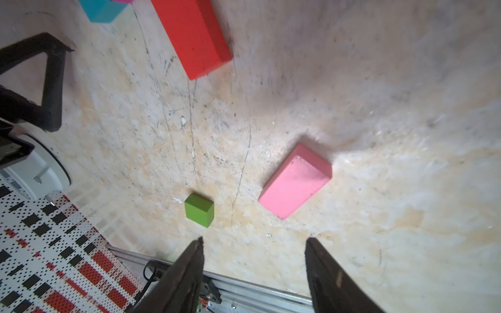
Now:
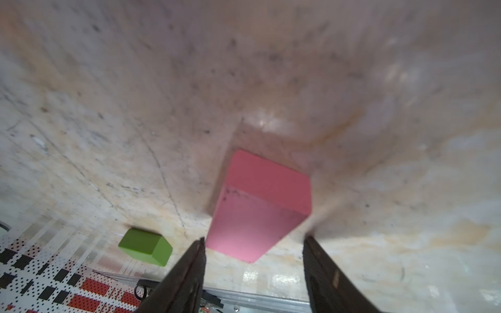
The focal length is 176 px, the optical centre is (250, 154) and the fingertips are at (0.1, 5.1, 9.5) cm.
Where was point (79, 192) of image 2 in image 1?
[177, 157]
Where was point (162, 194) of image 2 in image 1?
[238, 166]
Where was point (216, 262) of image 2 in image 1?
[243, 237]
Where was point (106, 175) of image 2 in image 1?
[209, 148]
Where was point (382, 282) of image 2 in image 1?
[366, 267]
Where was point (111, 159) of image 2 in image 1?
[221, 138]
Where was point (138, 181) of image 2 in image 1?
[228, 155]
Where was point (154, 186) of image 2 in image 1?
[236, 160]
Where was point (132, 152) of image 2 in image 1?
[238, 136]
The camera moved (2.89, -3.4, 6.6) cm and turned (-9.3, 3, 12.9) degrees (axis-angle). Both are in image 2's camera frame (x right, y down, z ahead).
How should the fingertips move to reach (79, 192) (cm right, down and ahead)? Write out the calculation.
Same point in image 1: (177, 157)
Lens distortion: small
Corrected for the turn = (177, 157) rotated by (9.3, -3, -12.9) degrees = (165, 146)
Shift in x = 165 - 79 = 86 px
Pixels from centre = 165 - 250 = -85 px
Depth = (focal length × move right - pixels from centre × move ahead) / shift = (176 × 2.89 - (-85) × 6.6) / 86 = (508.64 - (-561)) / 86 = 1069.64 / 86 = 12.4 cm
Right of the camera ≈ -12.1 cm
Down from the camera ≈ 2.5 cm
Offset = (right, down, depth) - fingertips = (-12.1, 2.5, 12.4) - (0.1, 5.1, 9.5) = (-12.2, -2.6, 2.9) cm
Would the fingertips close on that exact spot? no
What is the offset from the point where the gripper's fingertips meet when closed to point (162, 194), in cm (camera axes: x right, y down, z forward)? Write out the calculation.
Same point in image 1: (238, 166)
Lens distortion: small
Corrected for the turn = (238, 166) rotated by (9.3, -3, -12.9) degrees = (229, 141)
Shift in x = 229 - 162 = 67 px
Pixels from centre = 229 - 250 = -21 px
Depth = (focal length × move right - pixels from centre × move ahead) / shift = (176 × 2.89 - (-21) × 6.6) / 67 = (508.64 - (-138.6)) / 67 = 647.24 / 67 = 9.7 cm
Right of the camera ≈ -4.9 cm
Down from the camera ≈ 2.0 cm
Offset = (right, down, depth) - fingertips = (-4.9, 2.0, 9.7) - (0.1, 5.1, 9.5) = (-5.0, -3.1, 0.2) cm
Would the fingertips close on that exact spot? no
